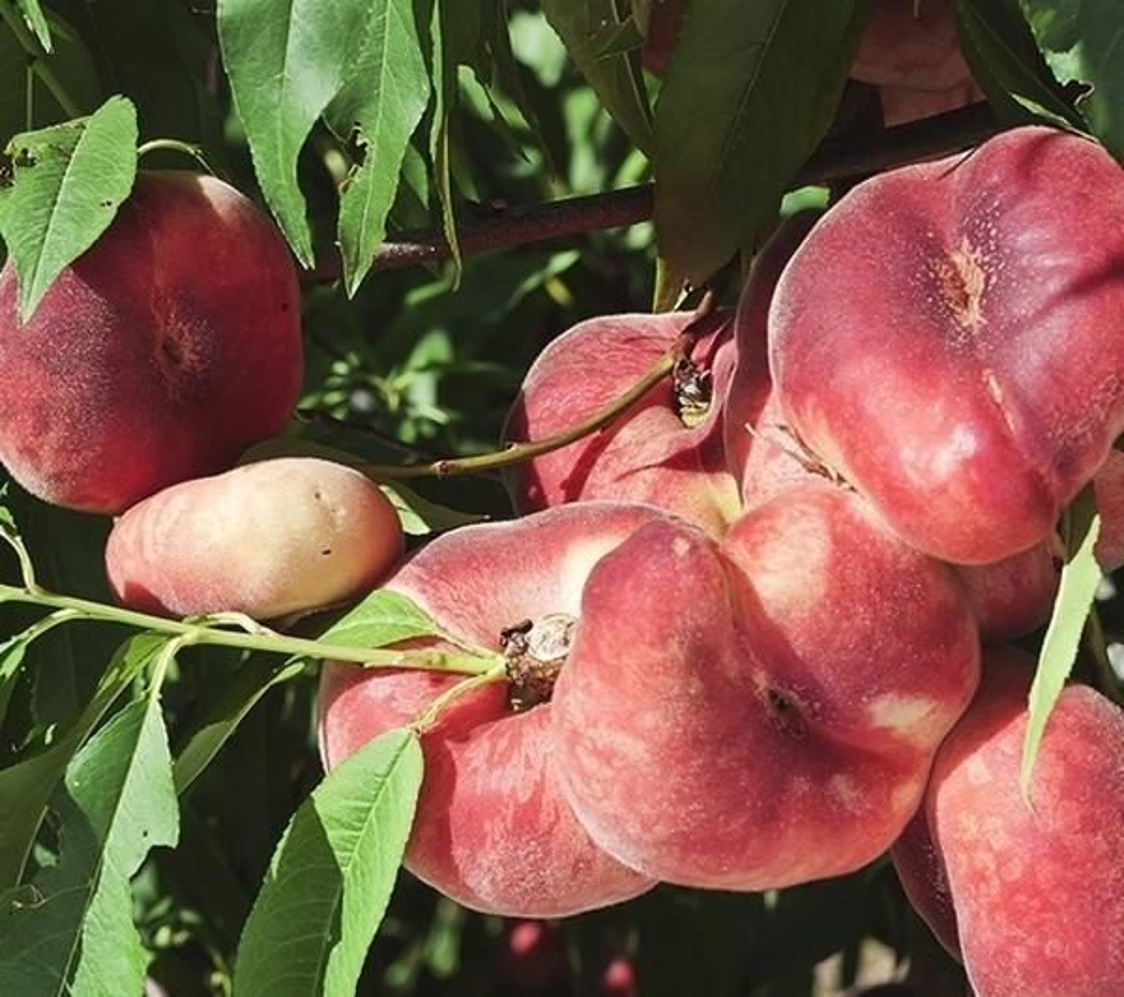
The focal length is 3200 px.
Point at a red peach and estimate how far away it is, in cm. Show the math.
Location: (759, 692)
Edges: (576, 812), (950, 576)
Span in pixels = √((950 - 576)² + (812 - 576)²) = 442 px
Physical span ≈ 7.0 cm
Depth = focal length · physical span / span in pixels = 3200 · 7.0 / 442 = 50.7 cm
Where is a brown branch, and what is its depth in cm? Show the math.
Location: (637, 199)
Edges: (311, 272), (997, 126)
Span in pixels = √((997 - 311)² + (272 - 126)²) = 701 px
Physical span ≈ 13.2 cm
Depth = focal length · physical span / span in pixels = 3200 · 13.2 / 701 = 60.3 cm
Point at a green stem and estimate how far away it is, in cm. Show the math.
Location: (557, 439)
Edges: (373, 476), (710, 312)
Span in pixels = √((710 - 373)² + (476 - 312)²) = 375 px
Physical span ≈ 6.8 cm
Depth = focal length · physical span / span in pixels = 3200 · 6.8 / 375 = 58.0 cm
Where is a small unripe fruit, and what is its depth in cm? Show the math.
Location: (255, 540)
Edges: (105, 563), (398, 521)
Span in pixels = √((398 - 105)² + (563 - 521)²) = 296 px
Physical span ≈ 5.0 cm
Depth = focal length · physical span / span in pixels = 3200 · 5.0 / 296 = 54.1 cm
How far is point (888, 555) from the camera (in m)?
0.508
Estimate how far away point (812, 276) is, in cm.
51.6
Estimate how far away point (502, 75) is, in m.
0.649
